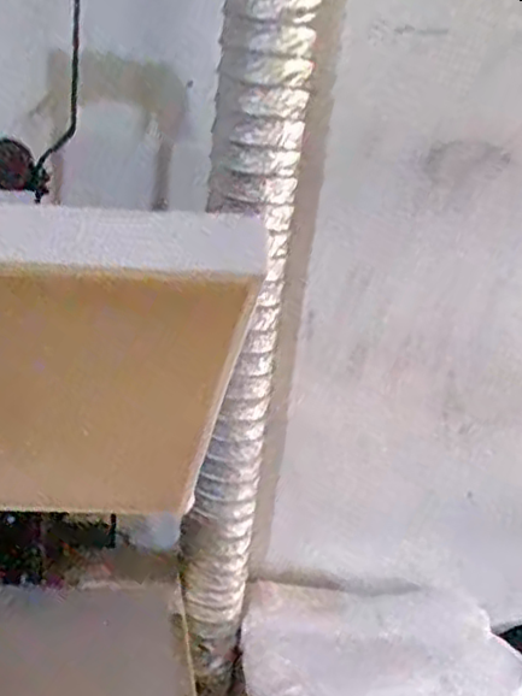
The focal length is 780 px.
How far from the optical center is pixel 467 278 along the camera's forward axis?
115.2 centimetres

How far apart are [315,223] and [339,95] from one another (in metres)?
0.165

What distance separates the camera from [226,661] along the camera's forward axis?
3.911ft

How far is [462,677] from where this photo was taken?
3.666ft

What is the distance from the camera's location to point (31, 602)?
979 mm

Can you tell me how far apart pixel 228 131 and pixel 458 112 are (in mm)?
320

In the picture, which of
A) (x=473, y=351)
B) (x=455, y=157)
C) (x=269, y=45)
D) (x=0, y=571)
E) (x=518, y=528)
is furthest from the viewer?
(x=518, y=528)

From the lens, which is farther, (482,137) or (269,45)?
(482,137)

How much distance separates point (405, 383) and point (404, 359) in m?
0.040

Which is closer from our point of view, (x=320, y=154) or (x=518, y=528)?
(x=320, y=154)

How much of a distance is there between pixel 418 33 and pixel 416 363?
17.91 inches

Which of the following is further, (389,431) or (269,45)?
(389,431)

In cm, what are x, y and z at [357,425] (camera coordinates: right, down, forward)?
(14.7, 12.2, 123.4)

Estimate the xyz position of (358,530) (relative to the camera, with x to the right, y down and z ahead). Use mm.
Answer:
(157, 298, 1286)

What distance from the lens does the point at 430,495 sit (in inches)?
50.01

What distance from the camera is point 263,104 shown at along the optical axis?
87.2cm

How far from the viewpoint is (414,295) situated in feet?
3.811

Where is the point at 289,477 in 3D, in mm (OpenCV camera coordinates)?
(44, 207, 1248)

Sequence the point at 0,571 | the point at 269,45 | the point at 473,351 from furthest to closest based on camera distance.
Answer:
the point at 473,351 > the point at 0,571 > the point at 269,45

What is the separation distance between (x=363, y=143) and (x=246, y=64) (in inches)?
9.27

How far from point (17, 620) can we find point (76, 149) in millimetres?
600

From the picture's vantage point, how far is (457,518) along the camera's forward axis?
1300mm

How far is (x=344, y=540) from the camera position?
1288 mm
